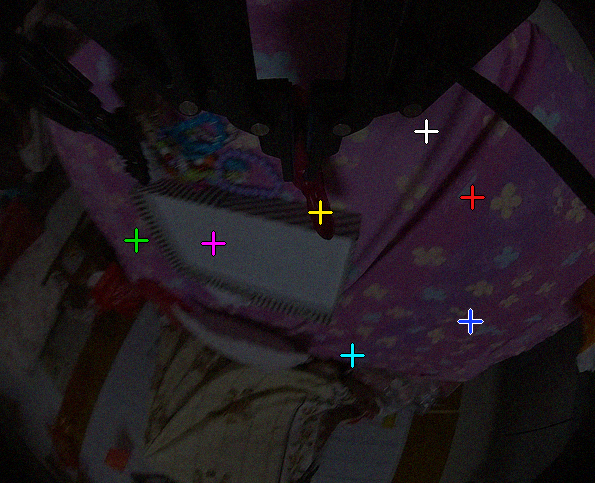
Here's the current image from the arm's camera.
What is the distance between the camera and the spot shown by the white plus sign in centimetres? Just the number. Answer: 14.6
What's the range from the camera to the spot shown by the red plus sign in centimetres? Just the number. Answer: 16.9
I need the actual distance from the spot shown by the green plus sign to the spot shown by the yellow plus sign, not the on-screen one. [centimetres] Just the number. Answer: 59.6
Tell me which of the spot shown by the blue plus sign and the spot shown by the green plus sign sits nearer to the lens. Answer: spot shown by the blue plus sign
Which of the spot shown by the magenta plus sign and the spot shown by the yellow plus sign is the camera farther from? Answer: spot shown by the magenta plus sign
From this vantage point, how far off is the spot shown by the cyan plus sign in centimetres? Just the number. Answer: 60.6
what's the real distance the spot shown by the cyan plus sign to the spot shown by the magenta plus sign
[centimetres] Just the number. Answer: 52.1
